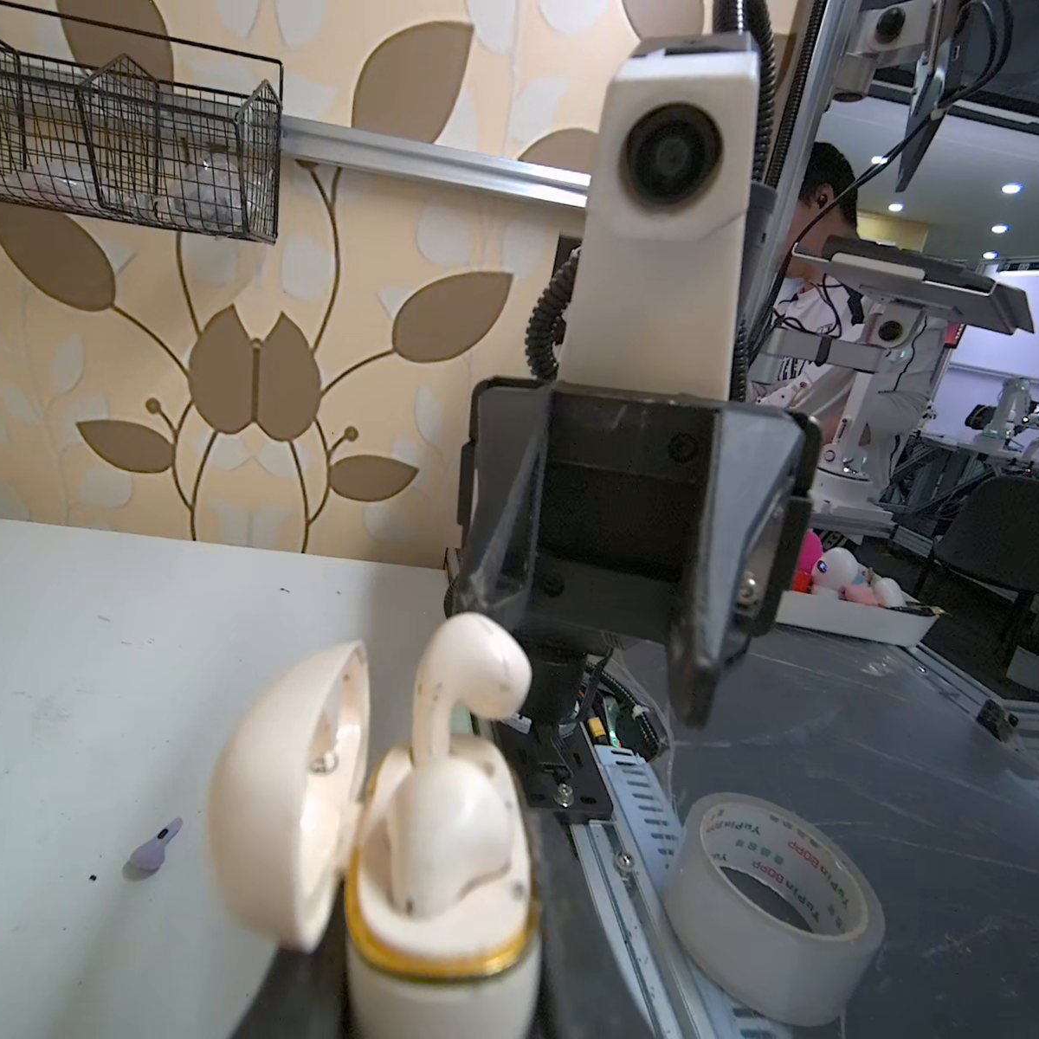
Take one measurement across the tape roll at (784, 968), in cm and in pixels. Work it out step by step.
True size ≈ 10.3 cm
Edge pixels: (720, 987), (815, 828)
Size in pixels = √((815 − 720)² + (987 − 828)²) = 185 px
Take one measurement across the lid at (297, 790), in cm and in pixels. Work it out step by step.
True size ≈ 1.8 cm
Edge pixels: (213, 777), (357, 800)
Size in pixels = √((357 − 213)² + (800 − 777)²) = 146 px
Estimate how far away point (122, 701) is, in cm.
41.7
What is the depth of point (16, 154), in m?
0.526
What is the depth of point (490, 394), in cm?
17.0
